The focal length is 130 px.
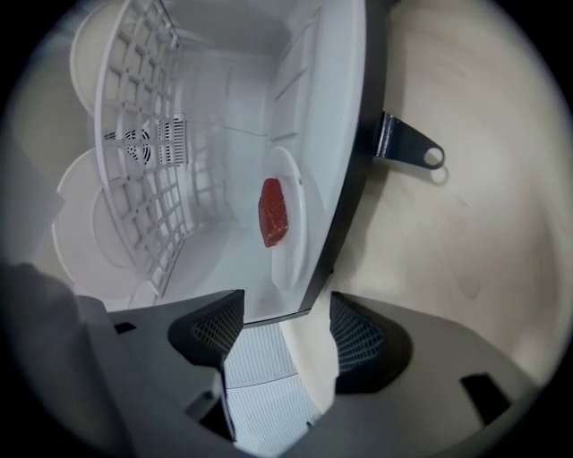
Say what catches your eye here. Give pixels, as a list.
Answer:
- black hinge bracket (407,143)

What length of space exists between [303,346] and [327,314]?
0.567 feet

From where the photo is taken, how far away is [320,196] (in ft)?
0.290

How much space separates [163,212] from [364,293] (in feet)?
0.903

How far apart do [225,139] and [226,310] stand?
0.255 meters

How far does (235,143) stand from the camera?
0.210 meters

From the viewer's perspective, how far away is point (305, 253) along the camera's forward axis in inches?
4.45

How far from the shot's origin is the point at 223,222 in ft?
0.919

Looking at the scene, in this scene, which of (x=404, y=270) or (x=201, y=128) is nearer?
(x=404, y=270)

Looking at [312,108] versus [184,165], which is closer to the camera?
[312,108]

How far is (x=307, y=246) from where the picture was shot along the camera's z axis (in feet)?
0.360

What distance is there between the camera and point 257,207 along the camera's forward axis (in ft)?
0.930

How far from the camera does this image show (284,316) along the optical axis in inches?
6.05

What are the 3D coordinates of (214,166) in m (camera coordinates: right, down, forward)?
(-0.133, -0.114, 0.221)

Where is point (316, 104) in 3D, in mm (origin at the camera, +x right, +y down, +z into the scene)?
(21, -88, 74)

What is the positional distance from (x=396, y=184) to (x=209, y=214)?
0.306 metres

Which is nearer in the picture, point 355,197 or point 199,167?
point 355,197

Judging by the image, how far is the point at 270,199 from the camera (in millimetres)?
141
